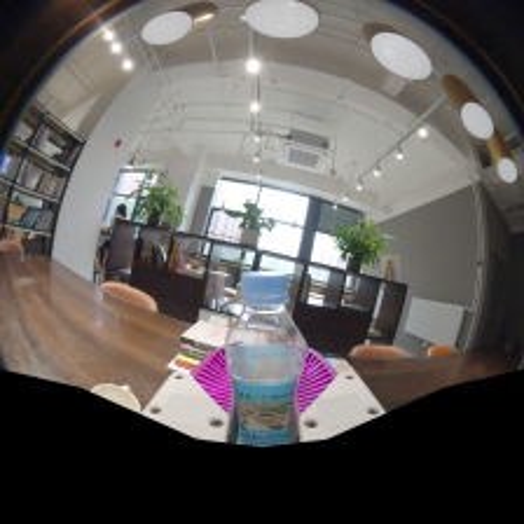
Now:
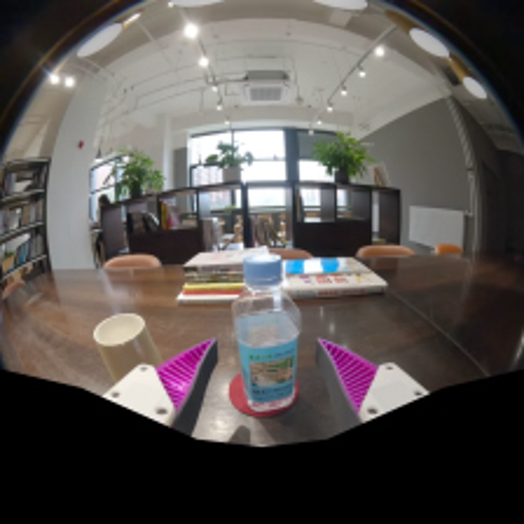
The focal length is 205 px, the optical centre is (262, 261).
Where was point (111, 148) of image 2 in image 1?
[144, 159]
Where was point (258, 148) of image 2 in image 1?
[281, 210]
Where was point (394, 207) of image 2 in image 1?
[397, 301]
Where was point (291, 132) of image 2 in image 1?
[316, 202]
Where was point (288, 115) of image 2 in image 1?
[318, 184]
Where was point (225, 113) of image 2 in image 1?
[260, 166]
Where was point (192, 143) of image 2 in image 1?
[221, 186]
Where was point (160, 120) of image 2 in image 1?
[198, 151]
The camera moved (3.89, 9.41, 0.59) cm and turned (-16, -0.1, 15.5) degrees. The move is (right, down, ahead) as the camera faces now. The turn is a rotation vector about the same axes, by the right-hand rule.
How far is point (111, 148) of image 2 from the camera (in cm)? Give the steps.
Match in image 1: (144, 159)
Lens distortion: too large to triangulate
Depth by eye ~ 445.6 cm
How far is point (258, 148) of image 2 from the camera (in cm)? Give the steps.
Match in image 1: (281, 210)
Lens distortion: too large to triangulate
Depth by eye ~ 554.8 cm
